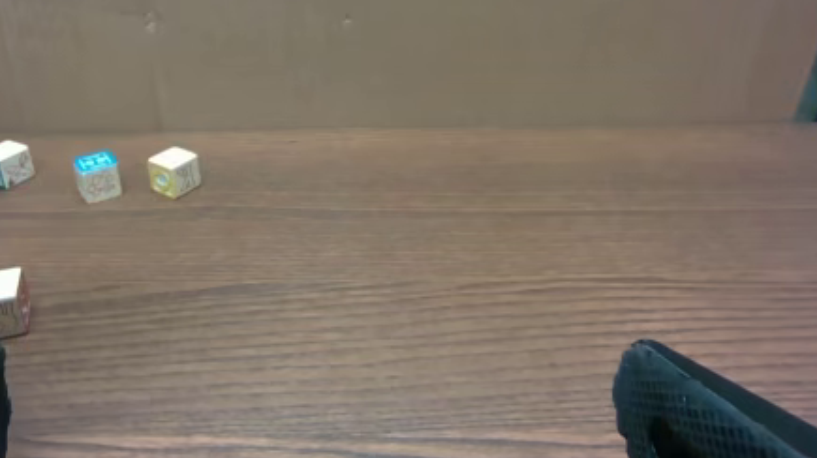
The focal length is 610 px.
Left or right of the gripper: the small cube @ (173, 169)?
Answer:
left
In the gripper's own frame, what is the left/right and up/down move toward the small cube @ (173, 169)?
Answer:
left: 0.127 m / down: 0.155 m
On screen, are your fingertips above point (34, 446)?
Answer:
yes
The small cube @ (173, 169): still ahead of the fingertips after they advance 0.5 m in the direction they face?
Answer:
no
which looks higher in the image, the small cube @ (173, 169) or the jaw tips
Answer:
the small cube @ (173, 169)
